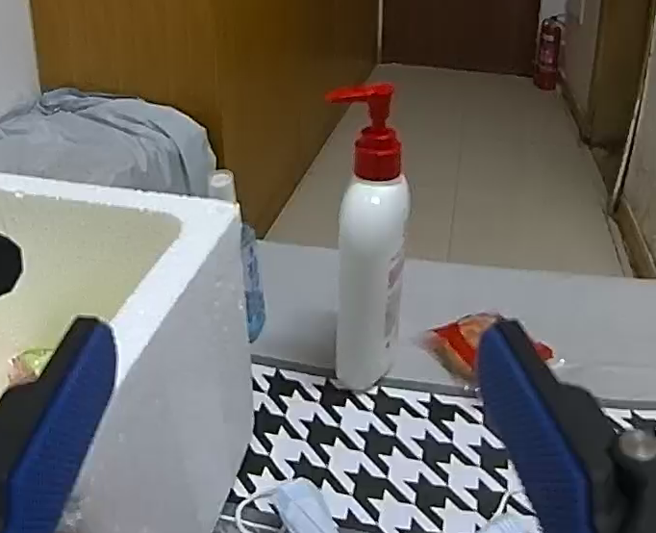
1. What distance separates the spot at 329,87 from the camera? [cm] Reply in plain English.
From where the picture was taken, the spot at 329,87 is about 253.3 cm away.
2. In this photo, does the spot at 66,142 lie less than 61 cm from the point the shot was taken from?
no
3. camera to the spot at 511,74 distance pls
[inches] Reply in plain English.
The spot at 511,74 has a depth from the camera of 141.4 in.
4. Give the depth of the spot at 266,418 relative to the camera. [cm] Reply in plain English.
The distance between the lens and the spot at 266,418 is 37.4 cm.
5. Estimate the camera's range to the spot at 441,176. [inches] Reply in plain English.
From where the picture was taken, the spot at 441,176 is about 93.2 in away.
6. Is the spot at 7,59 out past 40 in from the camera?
yes
